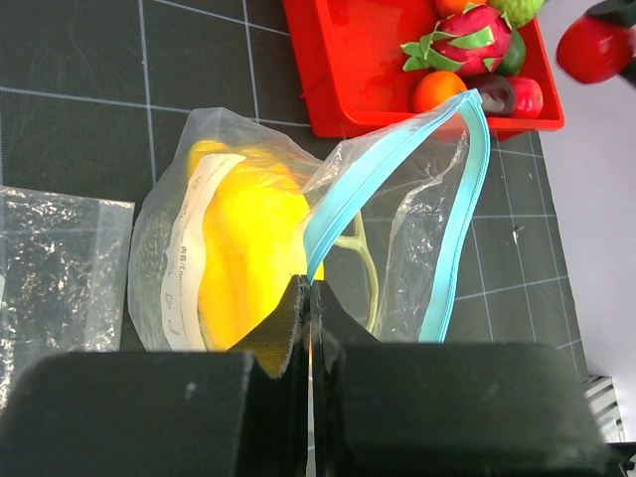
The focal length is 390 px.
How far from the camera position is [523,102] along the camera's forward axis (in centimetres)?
55.7

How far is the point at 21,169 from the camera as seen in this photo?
0.927ft

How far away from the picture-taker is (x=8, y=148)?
0.920 ft

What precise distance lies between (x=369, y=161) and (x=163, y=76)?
0.289 metres

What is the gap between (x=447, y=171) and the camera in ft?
0.728

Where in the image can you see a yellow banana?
(248, 248)

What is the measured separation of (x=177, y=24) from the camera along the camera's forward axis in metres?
0.367

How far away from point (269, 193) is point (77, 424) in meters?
0.179

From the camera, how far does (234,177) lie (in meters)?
0.210

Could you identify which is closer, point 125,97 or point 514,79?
point 125,97

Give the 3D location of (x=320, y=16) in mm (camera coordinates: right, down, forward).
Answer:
(1, -209, 360)

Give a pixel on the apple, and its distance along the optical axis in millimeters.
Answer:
(594, 48), 431 millimeters

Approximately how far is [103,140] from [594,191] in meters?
0.758

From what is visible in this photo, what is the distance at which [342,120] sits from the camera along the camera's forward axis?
0.364m

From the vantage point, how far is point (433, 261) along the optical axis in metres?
0.232

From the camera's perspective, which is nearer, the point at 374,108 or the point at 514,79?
the point at 374,108

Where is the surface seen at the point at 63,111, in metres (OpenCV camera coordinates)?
(-0.201, -0.101, 0.304)

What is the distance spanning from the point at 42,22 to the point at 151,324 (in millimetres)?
257

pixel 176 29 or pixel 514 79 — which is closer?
pixel 176 29
